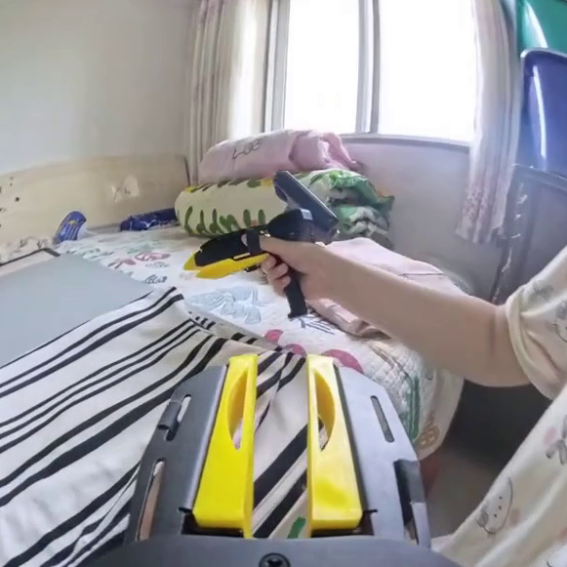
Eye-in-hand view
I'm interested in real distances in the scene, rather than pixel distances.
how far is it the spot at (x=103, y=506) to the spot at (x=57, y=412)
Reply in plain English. Approximately 18.8cm.
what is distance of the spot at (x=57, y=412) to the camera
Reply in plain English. It's about 28.6cm away.
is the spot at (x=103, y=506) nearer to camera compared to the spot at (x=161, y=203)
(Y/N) Y.
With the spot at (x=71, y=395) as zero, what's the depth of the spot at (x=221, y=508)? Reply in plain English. That's about -27.2cm.
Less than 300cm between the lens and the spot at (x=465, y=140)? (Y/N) Y.
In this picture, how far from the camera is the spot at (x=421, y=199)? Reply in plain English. About 179.1cm.
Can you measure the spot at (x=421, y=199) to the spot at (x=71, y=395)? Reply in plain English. Around 209.7cm.
